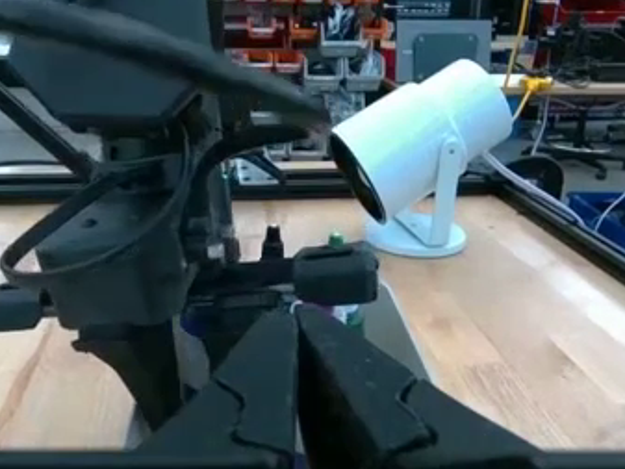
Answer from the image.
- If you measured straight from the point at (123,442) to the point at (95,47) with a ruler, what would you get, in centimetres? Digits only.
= 25
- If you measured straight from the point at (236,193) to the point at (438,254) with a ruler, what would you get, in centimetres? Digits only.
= 27
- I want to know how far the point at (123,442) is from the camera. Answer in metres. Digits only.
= 0.34
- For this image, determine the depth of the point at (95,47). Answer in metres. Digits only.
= 0.17
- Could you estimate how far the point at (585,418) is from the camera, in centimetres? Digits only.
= 39
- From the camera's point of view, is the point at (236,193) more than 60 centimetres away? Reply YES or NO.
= YES
